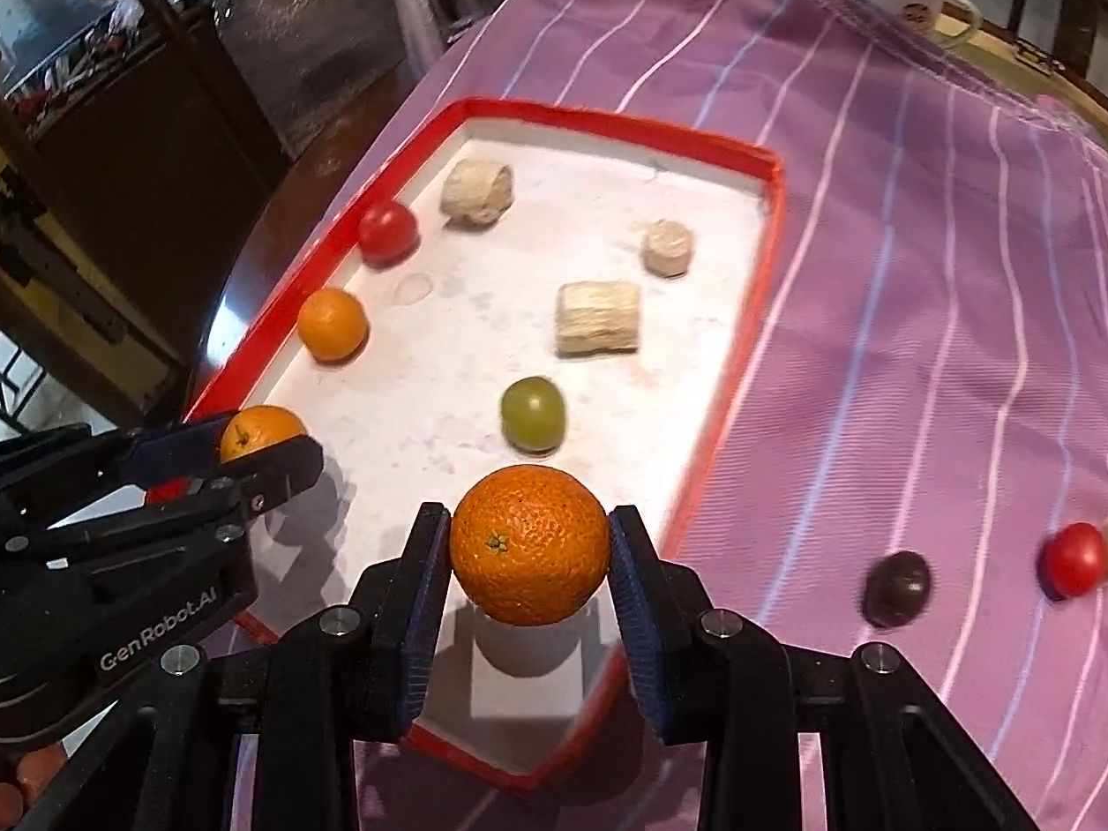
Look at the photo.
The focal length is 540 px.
> If the photo is rotated 180 degrees, on which side of the banana chunk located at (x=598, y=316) does the red fruit located at (x=387, y=232) appear, left or right?
Options: left | right
right
> For someone looking through this camera's viewfinder, is the red fruit located at (x=387, y=232) on their left or right?
Options: right | left
left
